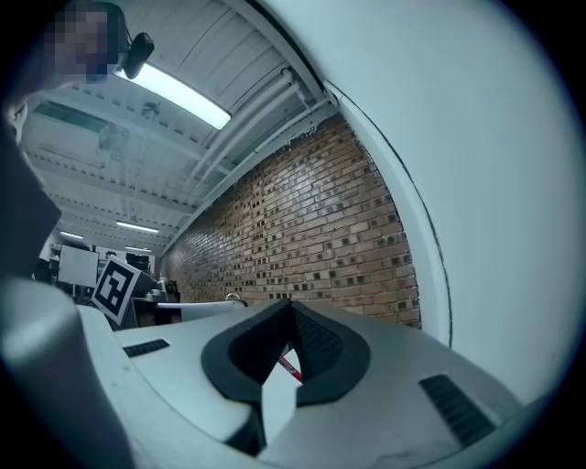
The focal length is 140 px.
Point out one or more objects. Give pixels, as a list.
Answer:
- red pen [290, 369]

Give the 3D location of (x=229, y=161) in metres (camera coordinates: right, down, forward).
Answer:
(-1.054, -1.181, 2.001)

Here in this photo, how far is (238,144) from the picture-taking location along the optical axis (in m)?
1.743

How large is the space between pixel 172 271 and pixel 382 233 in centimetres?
473.1

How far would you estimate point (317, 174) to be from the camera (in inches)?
41.36

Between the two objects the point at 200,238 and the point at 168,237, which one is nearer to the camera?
the point at 200,238

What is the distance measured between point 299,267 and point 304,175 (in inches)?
29.84

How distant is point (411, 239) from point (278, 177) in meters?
1.191

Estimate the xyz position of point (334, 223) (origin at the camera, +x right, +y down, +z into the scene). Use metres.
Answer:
(0.271, -0.064, 0.891)

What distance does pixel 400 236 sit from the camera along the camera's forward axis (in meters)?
0.653

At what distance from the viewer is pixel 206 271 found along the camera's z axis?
176.0 centimetres

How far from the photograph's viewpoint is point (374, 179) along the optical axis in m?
0.789

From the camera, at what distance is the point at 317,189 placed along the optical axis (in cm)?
102.3

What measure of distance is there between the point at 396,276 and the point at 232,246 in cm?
153.0

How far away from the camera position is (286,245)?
107.5 cm

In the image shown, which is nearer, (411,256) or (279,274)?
(411,256)

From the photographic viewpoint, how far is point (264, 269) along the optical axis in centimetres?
115.3

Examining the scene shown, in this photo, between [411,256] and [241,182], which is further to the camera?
[241,182]
